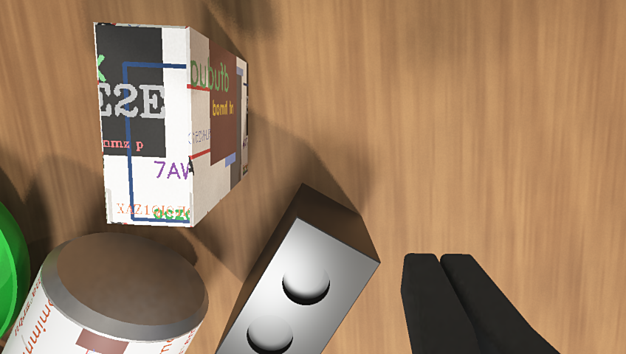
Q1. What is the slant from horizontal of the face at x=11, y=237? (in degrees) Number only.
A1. 83

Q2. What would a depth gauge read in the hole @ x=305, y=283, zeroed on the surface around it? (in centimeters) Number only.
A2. 0.5

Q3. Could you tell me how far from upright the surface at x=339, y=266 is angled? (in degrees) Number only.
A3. 90

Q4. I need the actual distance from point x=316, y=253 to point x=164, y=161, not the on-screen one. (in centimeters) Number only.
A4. 6.6

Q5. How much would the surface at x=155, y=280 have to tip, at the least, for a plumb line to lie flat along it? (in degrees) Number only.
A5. 0

